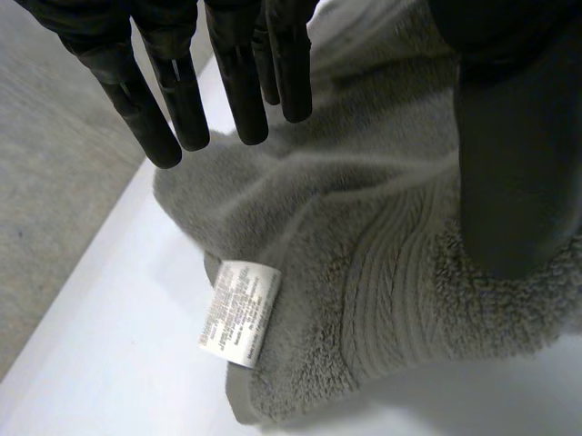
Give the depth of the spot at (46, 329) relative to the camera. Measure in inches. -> 22.2 in.
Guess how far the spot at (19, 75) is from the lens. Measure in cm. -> 57.5 cm.
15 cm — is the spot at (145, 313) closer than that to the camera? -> No.
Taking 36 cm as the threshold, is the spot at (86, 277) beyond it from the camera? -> Yes.
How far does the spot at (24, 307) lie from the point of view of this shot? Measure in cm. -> 59.6 cm.
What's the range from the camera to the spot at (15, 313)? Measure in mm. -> 589 mm.
